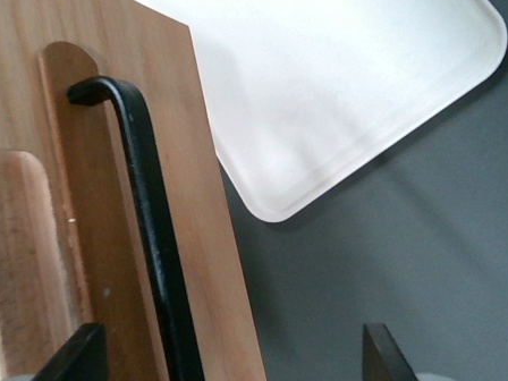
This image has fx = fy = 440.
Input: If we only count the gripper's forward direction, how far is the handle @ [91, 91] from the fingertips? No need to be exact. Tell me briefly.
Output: About 24 mm along the axis.
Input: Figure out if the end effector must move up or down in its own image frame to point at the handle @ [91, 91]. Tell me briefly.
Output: Up, in the image.
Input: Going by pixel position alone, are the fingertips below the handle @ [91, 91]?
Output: Yes.
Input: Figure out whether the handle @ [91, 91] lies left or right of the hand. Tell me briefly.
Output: Hmm, left.
